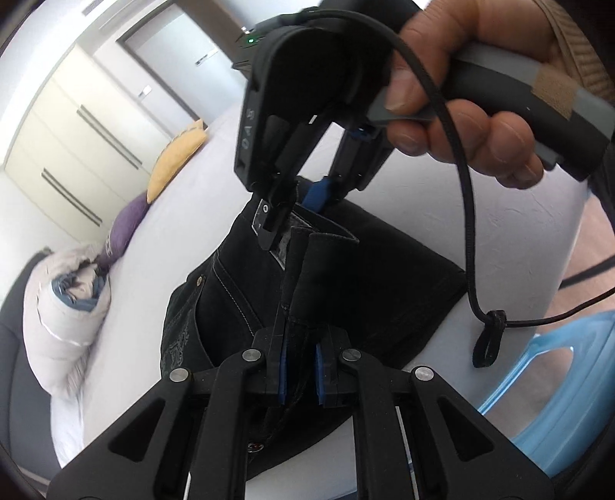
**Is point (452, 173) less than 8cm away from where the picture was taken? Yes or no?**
no

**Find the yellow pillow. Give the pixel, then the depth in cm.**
(175, 162), 98.2cm

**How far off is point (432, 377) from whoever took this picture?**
approx. 6.5cm

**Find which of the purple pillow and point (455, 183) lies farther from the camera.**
the purple pillow

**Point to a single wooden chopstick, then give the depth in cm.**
single wooden chopstick not found

